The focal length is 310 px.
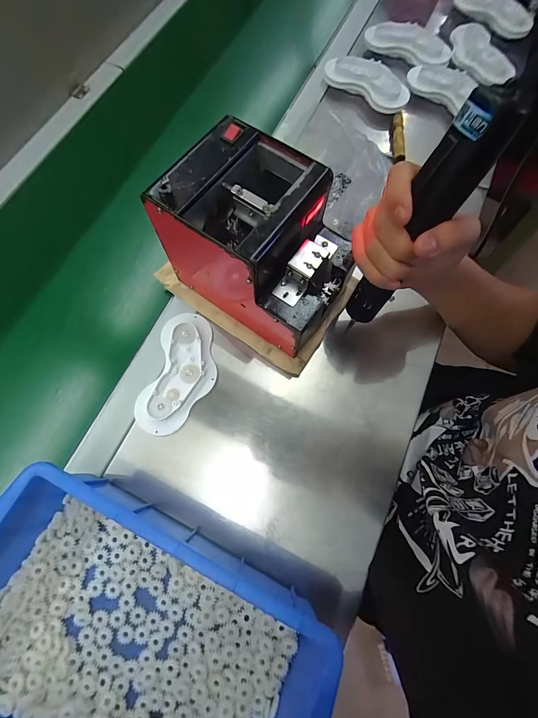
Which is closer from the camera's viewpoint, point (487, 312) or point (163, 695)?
point (163, 695)

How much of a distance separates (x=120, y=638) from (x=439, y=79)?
88.1cm

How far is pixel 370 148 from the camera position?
0.442 m

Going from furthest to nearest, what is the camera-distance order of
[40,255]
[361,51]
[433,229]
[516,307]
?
[40,255] > [361,51] > [516,307] > [433,229]

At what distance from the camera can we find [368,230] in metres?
0.278

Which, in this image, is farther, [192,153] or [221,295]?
[221,295]

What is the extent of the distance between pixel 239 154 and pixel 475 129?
0.188 m

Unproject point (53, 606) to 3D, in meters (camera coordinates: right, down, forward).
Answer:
(-0.202, 0.232, 0.291)

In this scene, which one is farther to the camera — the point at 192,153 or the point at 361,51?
the point at 361,51

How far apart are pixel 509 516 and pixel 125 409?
37.7 cm

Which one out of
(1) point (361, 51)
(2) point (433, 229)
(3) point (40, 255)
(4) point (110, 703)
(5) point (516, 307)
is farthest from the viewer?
(3) point (40, 255)

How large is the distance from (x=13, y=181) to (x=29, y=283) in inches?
15.62

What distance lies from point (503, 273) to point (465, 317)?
2.780 feet

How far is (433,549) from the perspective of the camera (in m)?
0.289

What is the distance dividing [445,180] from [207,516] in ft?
1.361

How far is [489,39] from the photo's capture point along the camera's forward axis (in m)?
0.551

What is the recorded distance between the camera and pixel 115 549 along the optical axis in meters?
0.312

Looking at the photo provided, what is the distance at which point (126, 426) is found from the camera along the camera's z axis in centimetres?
36.0

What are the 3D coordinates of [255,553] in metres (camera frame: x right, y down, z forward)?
(-0.015, 0.217, 0.347)

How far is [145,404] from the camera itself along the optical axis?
357 mm

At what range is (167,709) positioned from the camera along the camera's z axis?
276 mm

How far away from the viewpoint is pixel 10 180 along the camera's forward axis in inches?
22.86

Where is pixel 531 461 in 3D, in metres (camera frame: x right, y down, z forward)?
(0.198, 0.077, 0.234)
